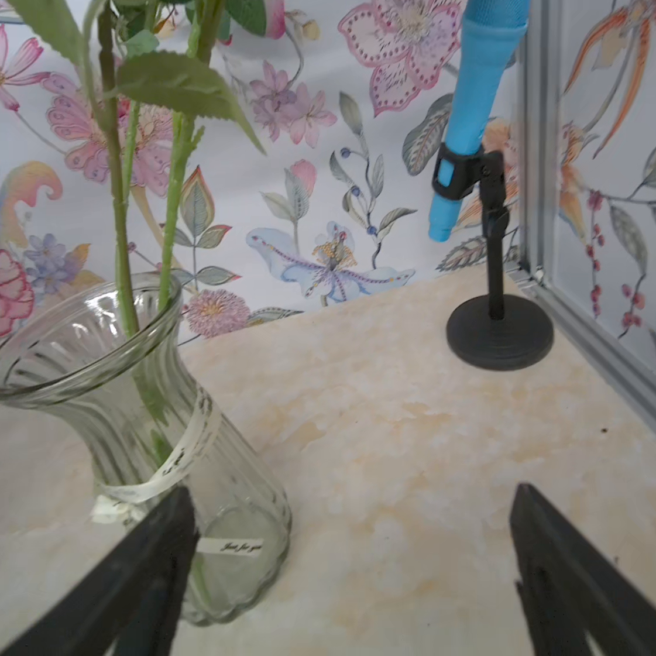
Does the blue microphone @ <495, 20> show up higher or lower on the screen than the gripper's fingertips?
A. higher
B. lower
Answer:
A
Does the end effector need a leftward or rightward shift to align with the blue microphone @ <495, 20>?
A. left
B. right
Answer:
B
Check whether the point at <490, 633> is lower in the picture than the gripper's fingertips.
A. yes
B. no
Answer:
A
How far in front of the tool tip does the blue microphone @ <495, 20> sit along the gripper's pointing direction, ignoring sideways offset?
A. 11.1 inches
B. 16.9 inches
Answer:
A
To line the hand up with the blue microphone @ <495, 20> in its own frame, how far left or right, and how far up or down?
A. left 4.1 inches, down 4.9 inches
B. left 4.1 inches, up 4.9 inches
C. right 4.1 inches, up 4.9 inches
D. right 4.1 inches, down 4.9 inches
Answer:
C
